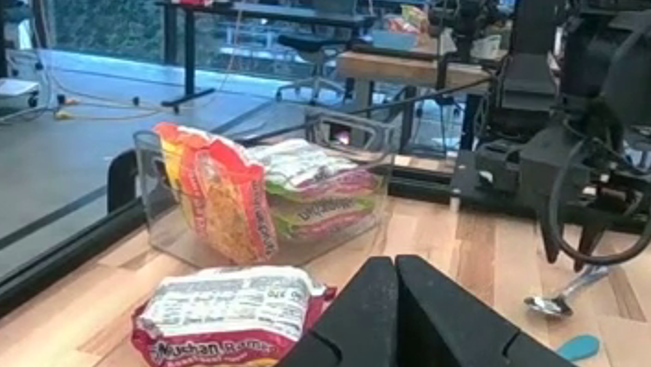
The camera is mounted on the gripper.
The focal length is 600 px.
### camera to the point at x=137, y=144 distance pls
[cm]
Looks like 55.4 centimeters.

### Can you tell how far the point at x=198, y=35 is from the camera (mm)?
Roughly 4604 millimeters.

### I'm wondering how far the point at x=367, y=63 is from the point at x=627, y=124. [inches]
Roughly 64.9 inches in a straight line.

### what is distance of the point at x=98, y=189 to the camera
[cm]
296.6 centimeters from the camera.

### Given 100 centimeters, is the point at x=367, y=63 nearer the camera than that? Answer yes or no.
No

